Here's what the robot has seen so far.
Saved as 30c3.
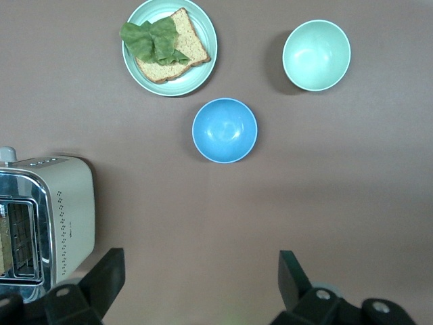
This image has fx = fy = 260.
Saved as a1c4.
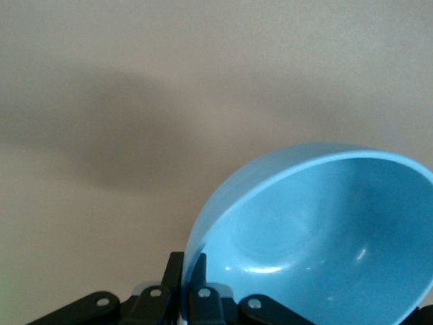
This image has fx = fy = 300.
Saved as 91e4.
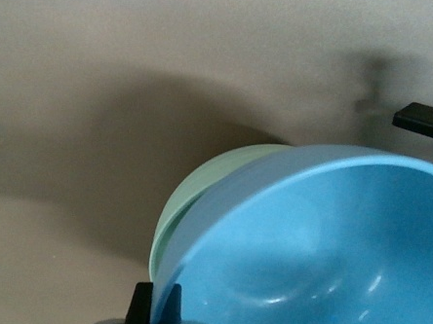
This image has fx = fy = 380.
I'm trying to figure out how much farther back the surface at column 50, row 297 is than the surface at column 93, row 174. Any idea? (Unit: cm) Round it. 5
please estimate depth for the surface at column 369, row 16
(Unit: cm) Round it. 21
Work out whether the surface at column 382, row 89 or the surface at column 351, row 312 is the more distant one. surface at column 382, row 89
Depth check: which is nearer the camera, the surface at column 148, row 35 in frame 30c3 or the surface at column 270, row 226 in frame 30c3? surface at column 148, row 35 in frame 30c3
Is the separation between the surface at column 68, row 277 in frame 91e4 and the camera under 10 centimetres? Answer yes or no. No
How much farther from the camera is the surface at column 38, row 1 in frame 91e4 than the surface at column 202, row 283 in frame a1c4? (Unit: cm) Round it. 5
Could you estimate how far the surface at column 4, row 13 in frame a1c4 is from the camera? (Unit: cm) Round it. 28
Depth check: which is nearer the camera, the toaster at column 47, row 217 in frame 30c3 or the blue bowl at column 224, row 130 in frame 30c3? toaster
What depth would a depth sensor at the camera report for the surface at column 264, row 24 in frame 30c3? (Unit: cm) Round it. 56
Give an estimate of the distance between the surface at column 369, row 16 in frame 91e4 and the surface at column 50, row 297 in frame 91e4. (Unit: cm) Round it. 28
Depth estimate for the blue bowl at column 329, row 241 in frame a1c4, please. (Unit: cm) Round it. 19
